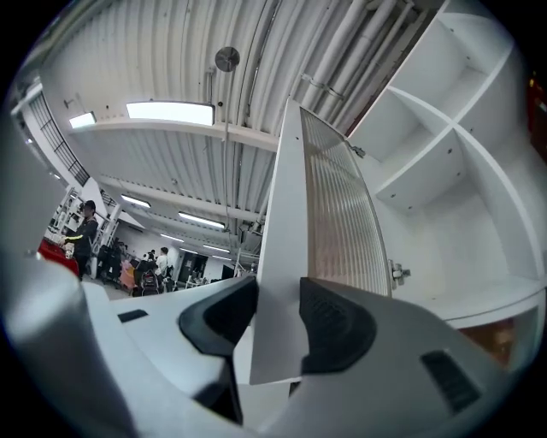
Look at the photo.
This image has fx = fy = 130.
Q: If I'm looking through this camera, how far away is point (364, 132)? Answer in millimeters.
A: About 426 millimeters
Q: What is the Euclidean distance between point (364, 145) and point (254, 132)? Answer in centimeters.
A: About 135.5 centimeters
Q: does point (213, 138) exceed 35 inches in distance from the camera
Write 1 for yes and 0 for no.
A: 1
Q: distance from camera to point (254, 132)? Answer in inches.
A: About 55.8 inches
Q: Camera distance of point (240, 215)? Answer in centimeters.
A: About 322.3 centimeters
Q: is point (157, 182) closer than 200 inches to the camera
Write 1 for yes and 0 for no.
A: 1
